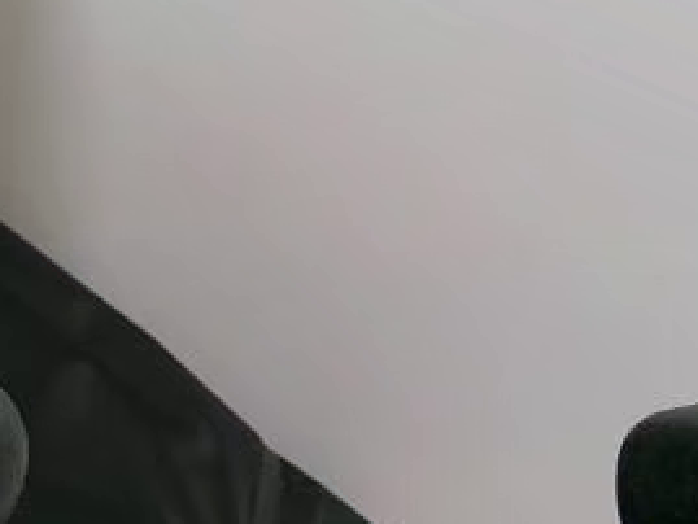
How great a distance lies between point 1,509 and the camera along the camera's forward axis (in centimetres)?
9.7

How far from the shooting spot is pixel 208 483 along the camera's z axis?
61.9 cm

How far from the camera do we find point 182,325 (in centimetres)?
71.6

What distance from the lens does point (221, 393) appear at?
28.67 inches

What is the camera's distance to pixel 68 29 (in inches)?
25.24

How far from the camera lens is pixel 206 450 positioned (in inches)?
25.48

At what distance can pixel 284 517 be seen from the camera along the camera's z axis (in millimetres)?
650

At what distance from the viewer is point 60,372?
0.559 metres
